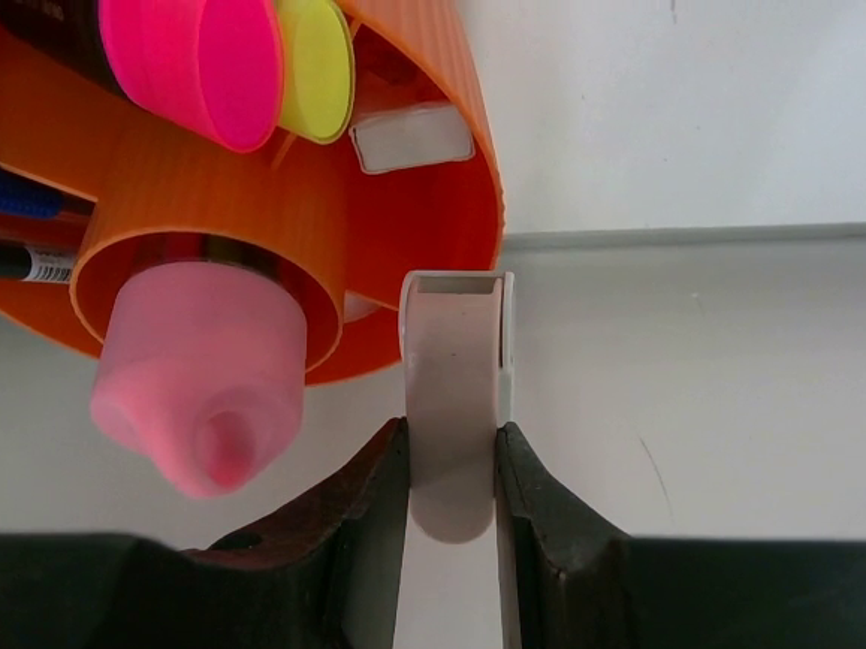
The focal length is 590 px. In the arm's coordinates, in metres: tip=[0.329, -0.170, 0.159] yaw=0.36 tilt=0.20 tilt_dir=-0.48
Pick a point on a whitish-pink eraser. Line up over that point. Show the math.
Whitish-pink eraser: pixel (198, 388)
Going straight down, the gripper lands at: (452, 430)
Error right in the picture ≈ -0.047 m
Error up in the picture ≈ 0.039 m
Picture right, in the arm's axes = (cos(yaw), sin(yaw)) = (cos(0.36), sin(0.36)) = (0.936, 0.352)
Picture up, in the arm's axes = (-sin(yaw), cos(yaw)) = (-0.352, 0.936)
Move = error right × picture right + error up × picture up = -0.047 × (0.936, 0.352) + 0.039 × (-0.352, 0.936) = (-0.058, 0.020) m
Goal = tip + move = (0.329, -0.170) + (-0.058, 0.020) = (0.271, -0.150) m
Distance to move = √((-0.058)² + 0.020²) = 0.061 m
Lined up to begin with (within 0.02 m)? 0.061 ≥ 0.02, so no
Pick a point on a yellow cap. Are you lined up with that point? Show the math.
Yellow cap: pixel (317, 41)
Going straight down, the gripper lands at: (452, 430)
Error right in the picture ≈ -0.016 m
Error up in the picture ≈ 0.077 m
Picture right, in the arm's axes = (cos(yaw), sin(yaw)) = (cos(0.36), sin(0.36)) = (0.936, 0.352)
Picture up, in the arm's axes = (-sin(yaw), cos(yaw)) = (-0.352, 0.936)
Move = error right × picture right + error up × picture up = -0.016 × (0.936, 0.352) + 0.077 × (-0.352, 0.936) = (-0.042, 0.066) m
Goal = tip + move = (0.329, -0.170) + (-0.042, 0.066) = (0.287, -0.104) m
Distance to move = √((-0.042)² + 0.066²) = 0.078 m
Lined up (within 0.02 m)? 0.078 ≥ 0.02, so no
